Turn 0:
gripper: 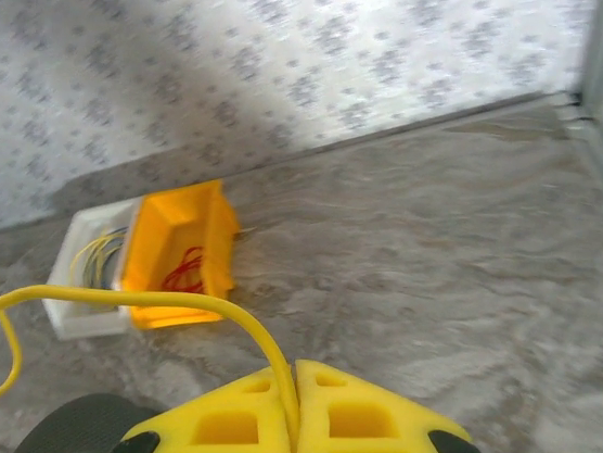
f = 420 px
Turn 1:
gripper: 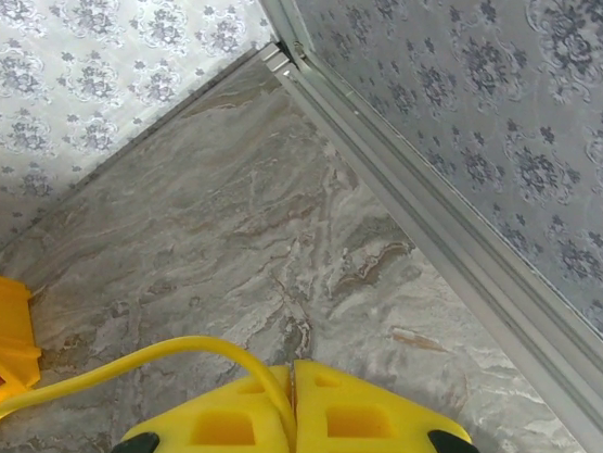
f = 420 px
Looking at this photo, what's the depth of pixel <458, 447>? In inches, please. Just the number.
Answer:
2.4
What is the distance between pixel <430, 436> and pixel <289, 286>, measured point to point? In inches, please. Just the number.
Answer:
15.2
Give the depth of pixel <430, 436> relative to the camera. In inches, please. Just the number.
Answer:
2.4
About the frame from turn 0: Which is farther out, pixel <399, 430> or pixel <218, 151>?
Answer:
pixel <218, 151>
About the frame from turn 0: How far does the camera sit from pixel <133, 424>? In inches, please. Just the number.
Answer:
16.2
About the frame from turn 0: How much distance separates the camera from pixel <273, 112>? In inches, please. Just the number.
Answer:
24.0
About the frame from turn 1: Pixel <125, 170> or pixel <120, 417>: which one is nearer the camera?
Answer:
pixel <120, 417>
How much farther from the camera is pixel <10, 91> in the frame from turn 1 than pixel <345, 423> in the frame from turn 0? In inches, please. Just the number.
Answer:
16.6
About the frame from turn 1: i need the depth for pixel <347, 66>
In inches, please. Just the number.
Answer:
21.4
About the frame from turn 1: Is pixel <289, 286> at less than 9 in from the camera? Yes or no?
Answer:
No
